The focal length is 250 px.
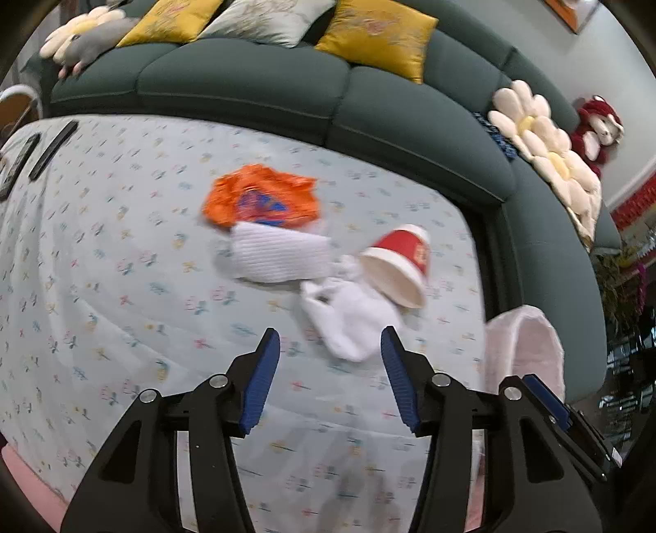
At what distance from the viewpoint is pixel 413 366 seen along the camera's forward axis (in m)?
0.089

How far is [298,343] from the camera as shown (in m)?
0.233

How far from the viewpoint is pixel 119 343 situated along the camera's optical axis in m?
0.173

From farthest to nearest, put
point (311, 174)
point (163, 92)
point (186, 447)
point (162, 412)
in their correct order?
point (163, 92) > point (311, 174) > point (186, 447) > point (162, 412)

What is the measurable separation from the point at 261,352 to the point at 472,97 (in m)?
1.363

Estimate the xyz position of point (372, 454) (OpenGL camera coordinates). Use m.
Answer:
(0.044, -0.189, -0.198)

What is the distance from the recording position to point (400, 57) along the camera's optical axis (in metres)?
0.697

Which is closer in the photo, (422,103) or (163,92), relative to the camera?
(163,92)

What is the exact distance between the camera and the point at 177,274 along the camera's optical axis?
0.224 metres

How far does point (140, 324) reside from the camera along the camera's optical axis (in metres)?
0.190

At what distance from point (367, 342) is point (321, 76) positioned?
764mm

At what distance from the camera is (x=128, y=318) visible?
187 millimetres

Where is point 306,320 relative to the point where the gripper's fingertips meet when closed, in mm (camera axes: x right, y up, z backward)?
(-22, -19, -114)

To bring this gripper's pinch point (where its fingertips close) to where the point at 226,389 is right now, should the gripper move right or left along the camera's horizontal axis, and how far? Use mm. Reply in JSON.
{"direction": "left", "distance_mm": 34}

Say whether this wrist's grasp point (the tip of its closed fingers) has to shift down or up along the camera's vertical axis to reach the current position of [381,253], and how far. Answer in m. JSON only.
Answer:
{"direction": "up", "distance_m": 0.048}

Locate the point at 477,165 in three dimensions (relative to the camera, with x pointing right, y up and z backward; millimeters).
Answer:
(498, 338, -691)

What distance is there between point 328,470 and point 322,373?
0.101m

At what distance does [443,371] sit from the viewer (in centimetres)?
25.9

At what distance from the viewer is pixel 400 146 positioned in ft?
2.214

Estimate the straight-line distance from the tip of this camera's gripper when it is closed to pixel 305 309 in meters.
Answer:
0.110

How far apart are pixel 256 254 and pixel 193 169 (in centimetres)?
17.1

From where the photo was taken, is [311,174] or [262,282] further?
[311,174]

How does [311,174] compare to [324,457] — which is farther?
[311,174]

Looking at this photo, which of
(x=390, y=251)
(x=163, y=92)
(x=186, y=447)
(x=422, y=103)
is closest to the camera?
(x=186, y=447)

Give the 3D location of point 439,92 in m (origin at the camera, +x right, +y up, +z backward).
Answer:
(0.487, 0.766, -0.840)

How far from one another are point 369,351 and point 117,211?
1.097ft

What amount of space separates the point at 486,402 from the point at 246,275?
0.730ft
